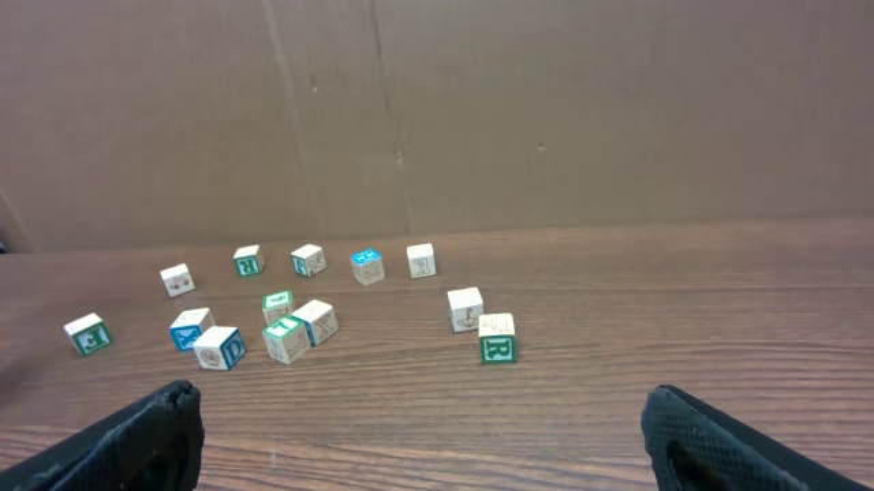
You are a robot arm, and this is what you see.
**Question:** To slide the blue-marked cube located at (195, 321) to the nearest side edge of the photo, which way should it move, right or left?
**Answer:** left

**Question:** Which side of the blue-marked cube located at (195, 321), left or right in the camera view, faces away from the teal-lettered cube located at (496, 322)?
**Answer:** left

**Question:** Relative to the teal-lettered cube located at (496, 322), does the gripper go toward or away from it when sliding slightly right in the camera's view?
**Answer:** toward

